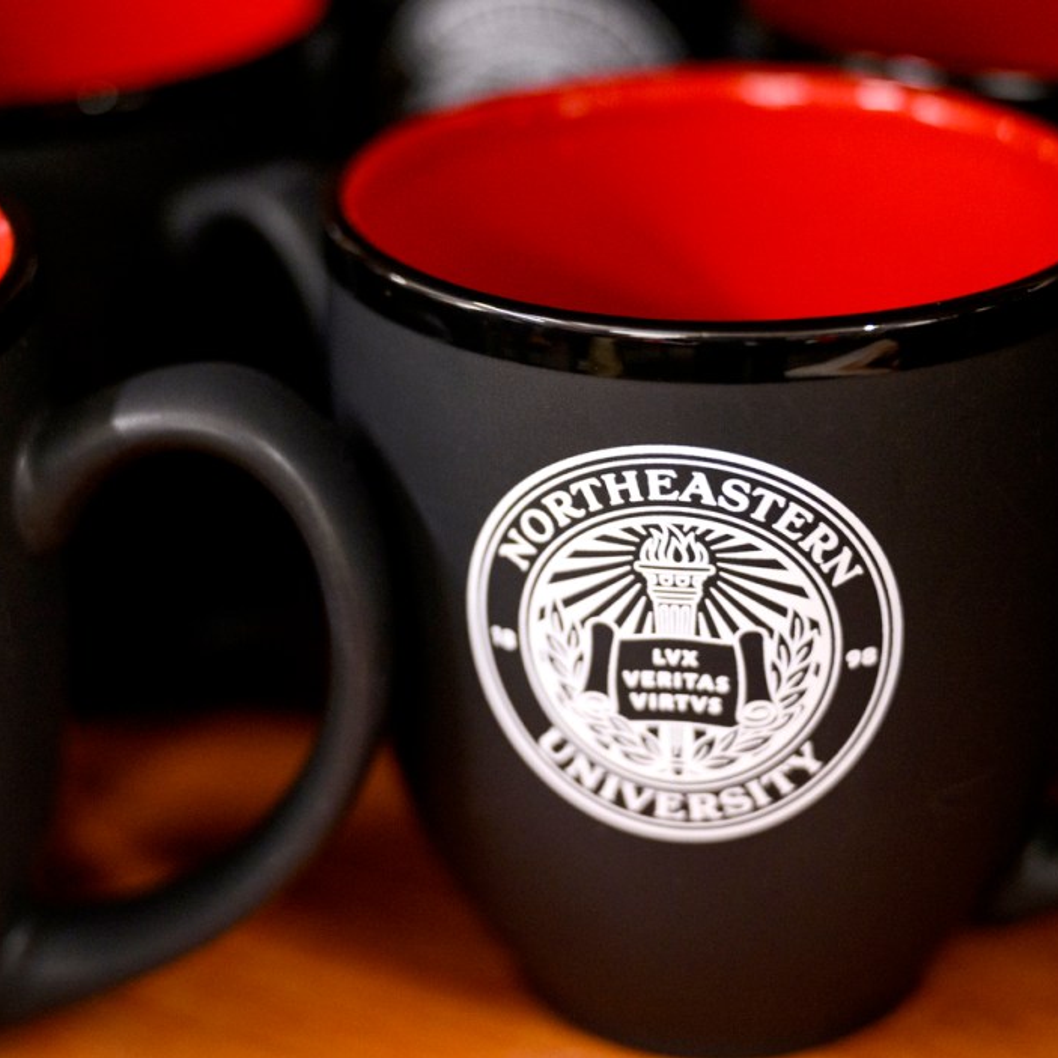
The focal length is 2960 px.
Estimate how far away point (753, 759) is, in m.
0.353
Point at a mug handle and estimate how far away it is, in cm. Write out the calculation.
Position in the image: (354, 658)
Edges: (160, 960), (249, 370)
Span in pixels = sqrt((249 - 160)^2 + (960 - 370)^2) = 597 px
Physical span: about 7.2 cm
Distance = focal length * physical span / span in pixels = 2960 * 7.2 / 597 = 35.7 cm
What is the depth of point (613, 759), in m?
0.356
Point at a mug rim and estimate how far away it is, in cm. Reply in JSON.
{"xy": [736, 334], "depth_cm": 33.2}
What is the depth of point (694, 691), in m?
0.350
